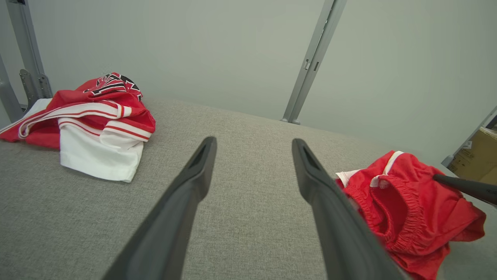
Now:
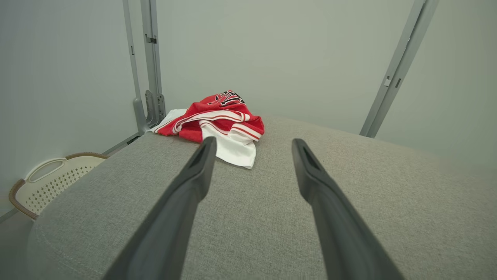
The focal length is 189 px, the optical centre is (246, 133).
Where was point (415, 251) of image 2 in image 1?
[313, 254]
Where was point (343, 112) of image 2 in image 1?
[266, 95]
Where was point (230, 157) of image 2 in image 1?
[99, 169]
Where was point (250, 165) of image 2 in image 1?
[127, 178]
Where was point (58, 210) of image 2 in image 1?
out of view
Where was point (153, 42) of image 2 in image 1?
[21, 2]
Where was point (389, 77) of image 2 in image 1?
[308, 61]
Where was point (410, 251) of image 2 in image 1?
[308, 257]
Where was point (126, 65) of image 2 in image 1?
out of view
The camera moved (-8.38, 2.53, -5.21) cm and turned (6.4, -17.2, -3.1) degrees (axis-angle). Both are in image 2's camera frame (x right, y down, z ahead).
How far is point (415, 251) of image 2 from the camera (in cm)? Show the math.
Match in image 1: (313, 254)
Lens distortion: too large to triangulate
Depth by eye ~ 22.5 cm
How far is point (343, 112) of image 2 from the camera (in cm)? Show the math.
Match in image 1: (266, 95)
Lens distortion: small
Corrected for the turn = (266, 95) rotated by (-6.4, 17.2, 3.1) degrees = (328, 117)
Parallax in x = 328 - 343 = -15 px
Pixels from centre = 328 - 246 = 82 px
Depth = (focal length * move right - pixels from centre * move ahead) / parallax = (189 * (-8.38) - 82 * (-5.21)) / (-15) = (-1583.82 - (-427.22)) / (-15) = -1156.6 / (-15) = 77.1 cm
